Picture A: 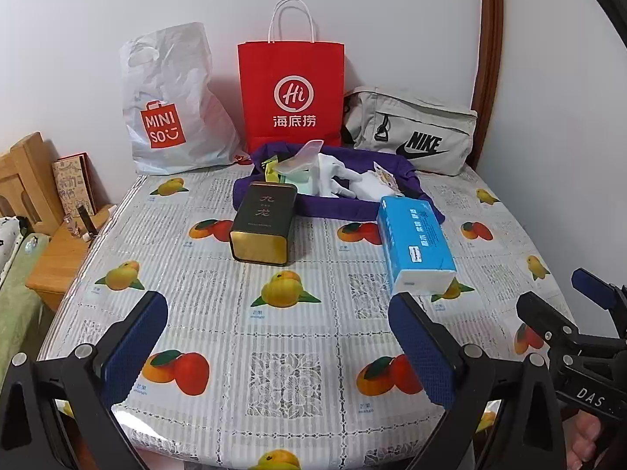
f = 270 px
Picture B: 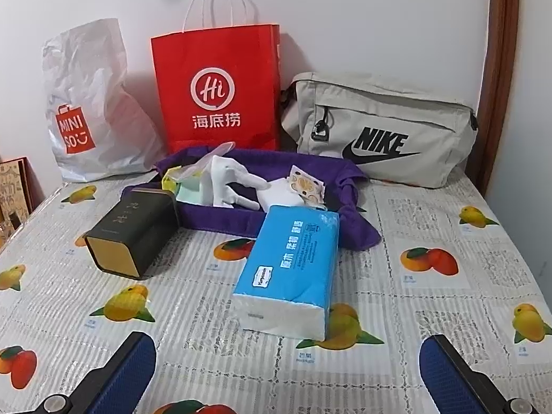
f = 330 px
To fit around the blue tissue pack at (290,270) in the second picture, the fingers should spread 0.09 m.
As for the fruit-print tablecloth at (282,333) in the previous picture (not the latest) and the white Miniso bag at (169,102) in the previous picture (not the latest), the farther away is the white Miniso bag.
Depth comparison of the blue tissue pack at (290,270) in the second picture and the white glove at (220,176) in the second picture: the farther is the white glove.
